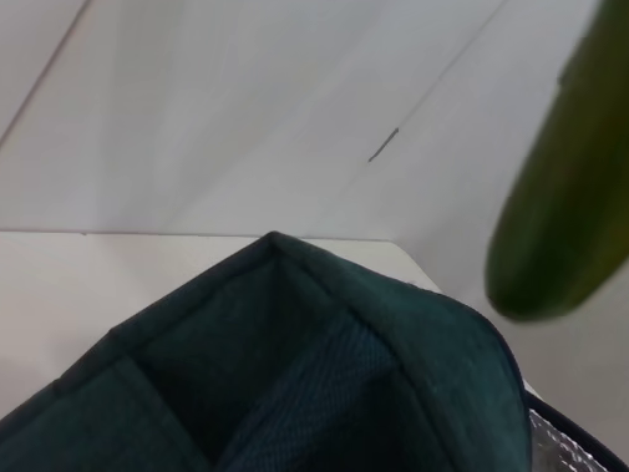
Tell me the distance from the viewpoint to the point at [156, 258].
=> From the lens, the point at [156, 258] is about 564mm away.
The point at [294, 216] is how far from the point at [546, 335]?
=> The Euclidean distance from the point at [546, 335] to the point at [294, 216] measures 1004mm.
What's the depth of the point at [546, 335] in this frame?
=> The camera's distance to the point at [546, 335] comes out to 1560mm.
Is the point at [294, 216] nearer to the camera than the point at [179, 87], or the other way round?
=> Between the point at [179, 87] and the point at [294, 216], the one more in the foreground is the point at [179, 87].
is the point at [547, 345] closer than 3800mm to the camera
=> yes
